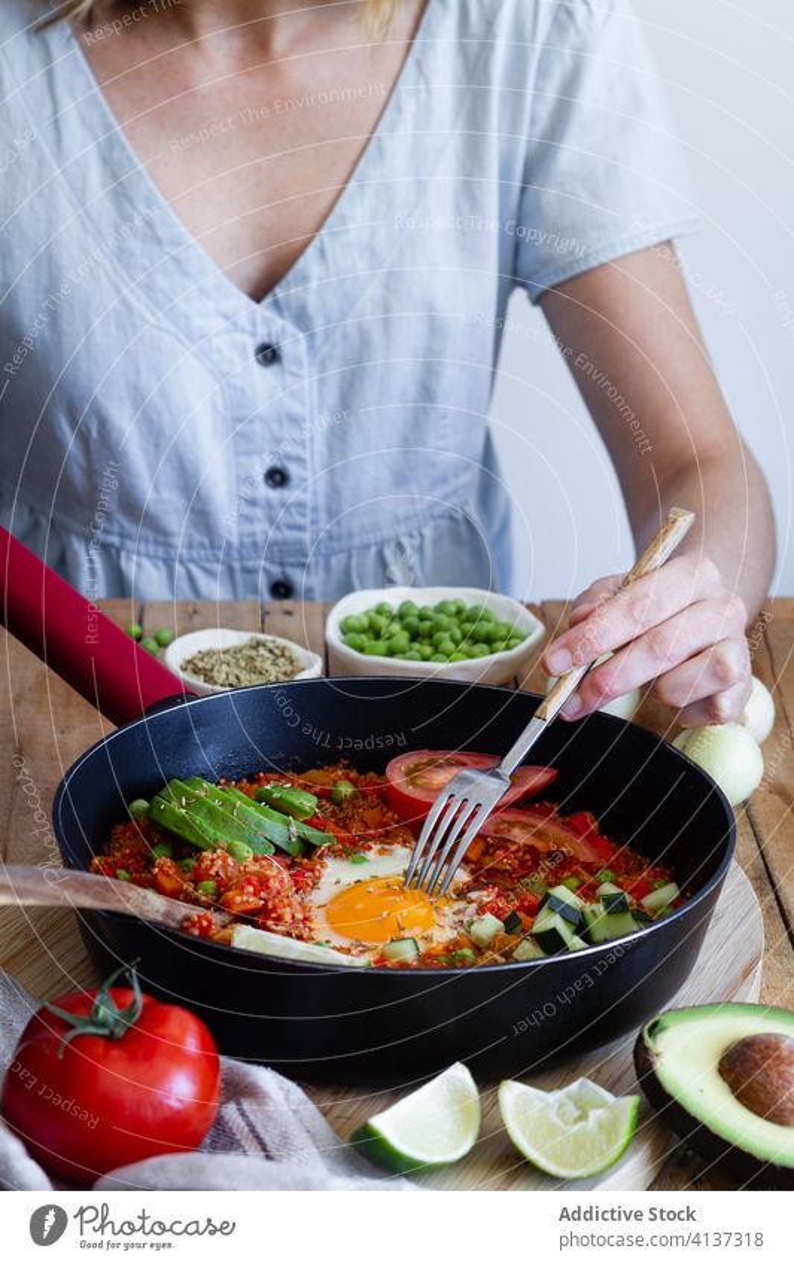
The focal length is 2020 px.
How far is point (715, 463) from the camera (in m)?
1.125
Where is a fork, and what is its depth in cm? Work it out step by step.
Location: (493, 783)
Endpoints: (410, 885), (687, 509)
Apparent size = sqrt((687 - 410)**2 + (885 - 509)**2) = 467 px
Physical size ~ 19.6 cm
Depth = focal length * physical size / apparent size = 2020 * 19.6 / 467 = 84.8 cm
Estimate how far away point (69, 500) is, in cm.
127.7
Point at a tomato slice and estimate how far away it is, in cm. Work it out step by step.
Location: (441, 770)
Endpoints: (386, 782), (556, 773)
Apparent size = sqrt((556 - 386)**2 + (782 - 773)**2) = 170 px
Physical size ~ 7.5 cm
Depth = focal length * physical size / apparent size = 2020 * 7.5 / 170 = 89.1 cm
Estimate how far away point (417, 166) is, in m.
1.239
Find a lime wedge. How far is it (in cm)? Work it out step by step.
Location: (568, 1126)
Endpoints: (502, 1115), (632, 1136)
Apparent size = sqrt((632 - 502)**2 + (1136 - 1115)**2) = 132 px
Physical size ~ 4.6 cm
Depth = focal length * physical size / apparent size = 2020 * 4.6 / 132 = 70.4 cm
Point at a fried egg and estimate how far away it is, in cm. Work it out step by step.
Location: (380, 904)
Endpoints: (310, 895), (462, 913)
Apparent size = sqrt((462 - 310)**2 + (913 - 895)**2) = 153 px
Physical size ~ 6.2 cm
Depth = focal length * physical size / apparent size = 2020 * 6.2 / 153 = 81.9 cm
